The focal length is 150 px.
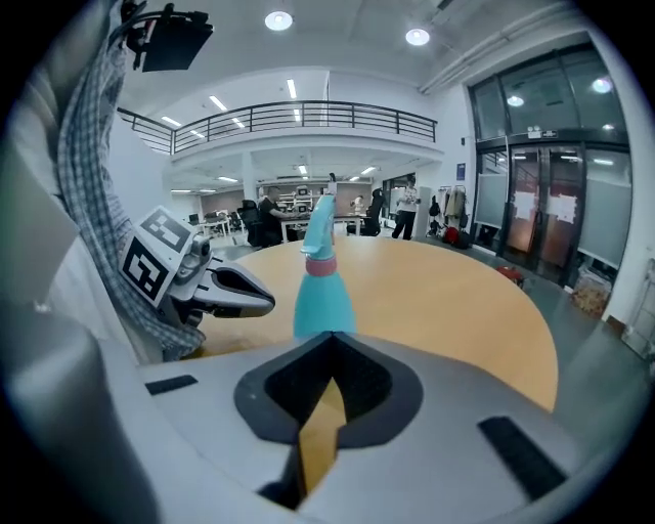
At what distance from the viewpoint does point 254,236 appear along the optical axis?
2.281 metres

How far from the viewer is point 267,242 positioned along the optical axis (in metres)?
2.220

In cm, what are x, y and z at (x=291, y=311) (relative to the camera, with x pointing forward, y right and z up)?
(26.8, -7.3, -9.8)

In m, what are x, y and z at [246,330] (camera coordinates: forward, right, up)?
(0.218, -0.138, -0.117)

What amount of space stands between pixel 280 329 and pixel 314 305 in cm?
14.8

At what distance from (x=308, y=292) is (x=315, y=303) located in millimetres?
11

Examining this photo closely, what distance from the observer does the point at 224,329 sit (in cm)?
21.4

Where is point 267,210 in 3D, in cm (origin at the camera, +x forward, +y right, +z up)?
(210.5, -92.7, 69.6)

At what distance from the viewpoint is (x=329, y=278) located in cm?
12.1

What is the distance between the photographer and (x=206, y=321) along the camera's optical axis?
0.224m

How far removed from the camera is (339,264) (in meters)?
0.476

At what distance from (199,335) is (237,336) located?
0.059 m

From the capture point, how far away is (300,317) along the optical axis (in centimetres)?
12.2

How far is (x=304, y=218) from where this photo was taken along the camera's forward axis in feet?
6.890

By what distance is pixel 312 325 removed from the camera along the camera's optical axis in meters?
0.115
